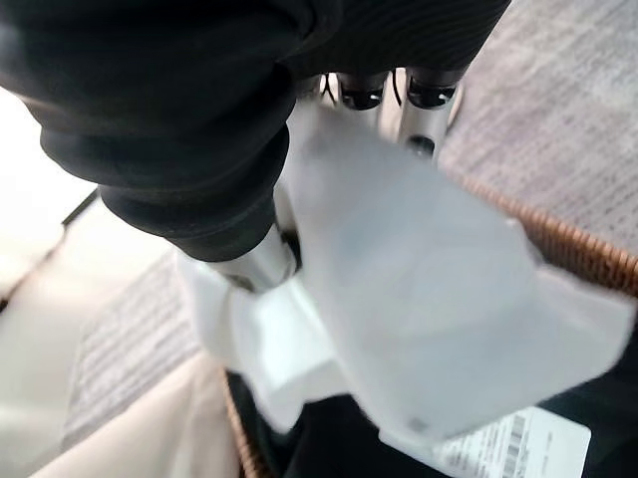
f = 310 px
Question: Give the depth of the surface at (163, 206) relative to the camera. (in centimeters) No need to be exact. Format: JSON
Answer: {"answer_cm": 7}

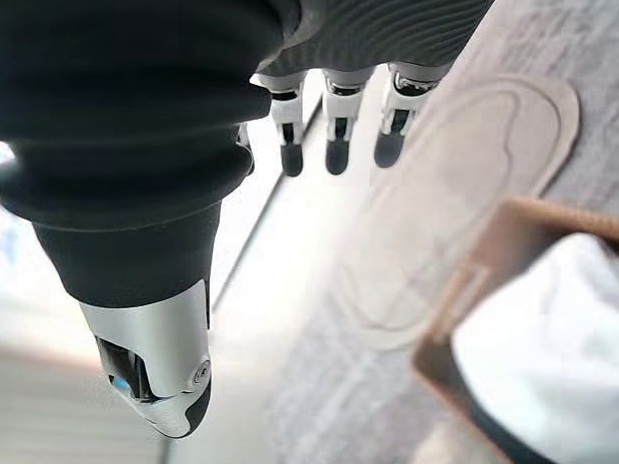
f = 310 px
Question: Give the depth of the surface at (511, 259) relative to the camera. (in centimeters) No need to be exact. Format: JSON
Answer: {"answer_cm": 43}

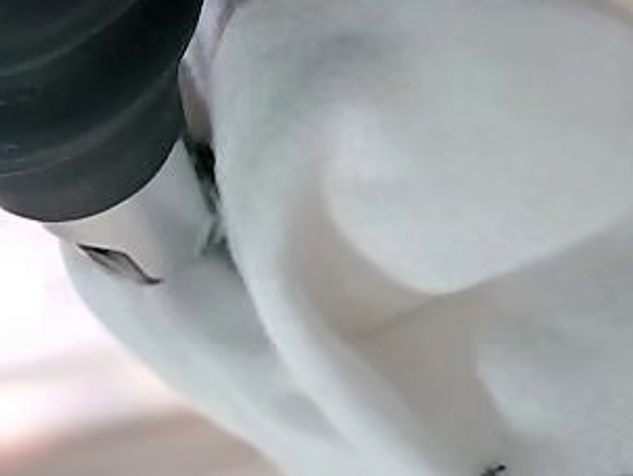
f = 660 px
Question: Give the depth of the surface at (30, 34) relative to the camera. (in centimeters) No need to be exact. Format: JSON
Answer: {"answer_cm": 5}

